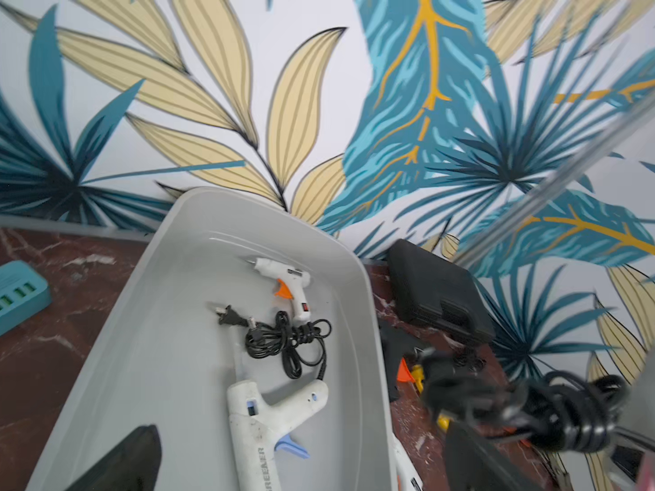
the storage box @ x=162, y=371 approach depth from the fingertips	20.7 centimetres
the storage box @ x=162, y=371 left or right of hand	left
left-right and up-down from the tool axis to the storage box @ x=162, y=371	left: 16.8 centimetres, down: 18.1 centimetres
